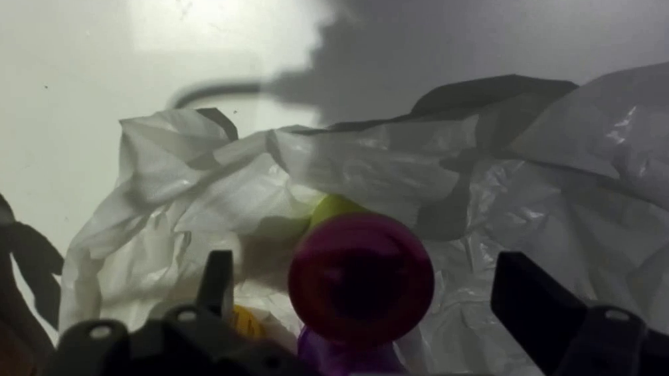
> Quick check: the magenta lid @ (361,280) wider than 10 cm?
no
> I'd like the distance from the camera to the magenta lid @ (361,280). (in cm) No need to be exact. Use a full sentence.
The z-distance from the camera to the magenta lid @ (361,280) is 17 cm.
